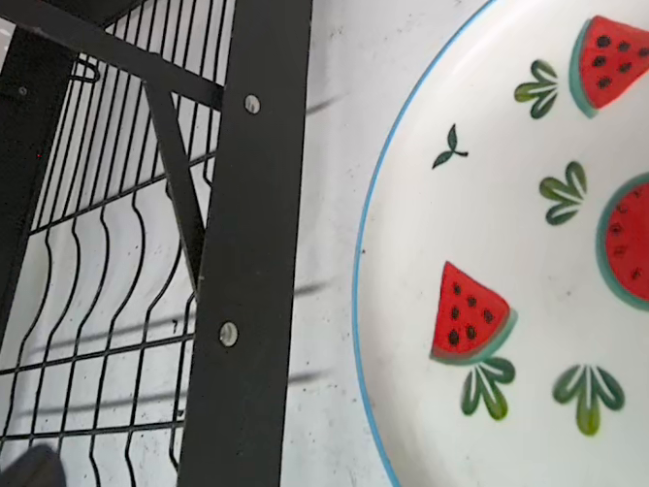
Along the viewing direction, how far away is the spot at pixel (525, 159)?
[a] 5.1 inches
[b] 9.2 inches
[b]
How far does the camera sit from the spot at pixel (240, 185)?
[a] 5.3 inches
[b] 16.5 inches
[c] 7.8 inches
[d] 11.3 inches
[d]
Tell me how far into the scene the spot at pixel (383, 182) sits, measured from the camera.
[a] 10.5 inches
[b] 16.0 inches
[a]
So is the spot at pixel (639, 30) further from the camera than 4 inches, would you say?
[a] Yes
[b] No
[a]
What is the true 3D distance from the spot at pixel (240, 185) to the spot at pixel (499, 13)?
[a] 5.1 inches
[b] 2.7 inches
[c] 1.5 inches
[a]
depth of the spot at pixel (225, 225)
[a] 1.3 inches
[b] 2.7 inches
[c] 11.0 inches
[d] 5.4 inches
[c]
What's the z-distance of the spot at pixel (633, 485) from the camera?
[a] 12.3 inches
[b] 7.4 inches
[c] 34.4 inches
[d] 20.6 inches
[b]
